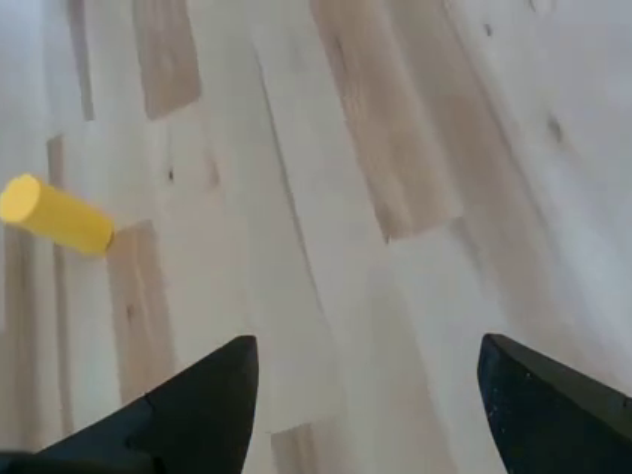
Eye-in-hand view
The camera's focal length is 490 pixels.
In the direction the gripper is pointing, how far off is the yellow cylinder (centimetres)? 17 cm.
The yellow cylinder is on the left or the right of the end effector? Left.
